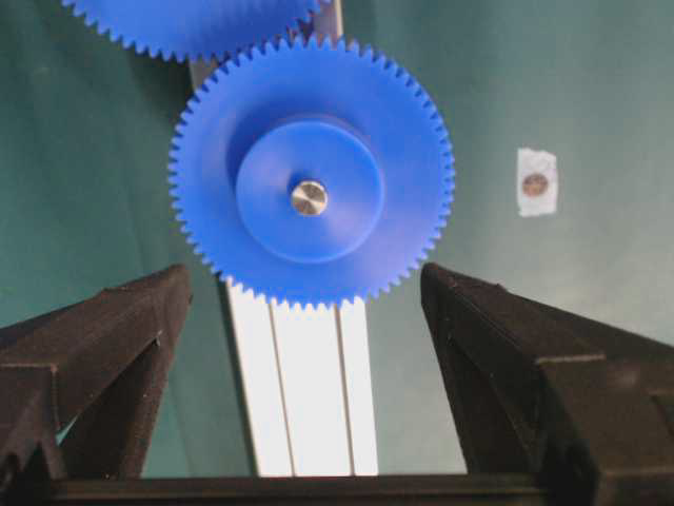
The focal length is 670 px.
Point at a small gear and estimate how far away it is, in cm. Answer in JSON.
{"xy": [312, 168], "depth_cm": 17.0}
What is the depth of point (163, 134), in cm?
30.7
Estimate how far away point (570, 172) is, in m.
0.31
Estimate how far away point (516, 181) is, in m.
0.31
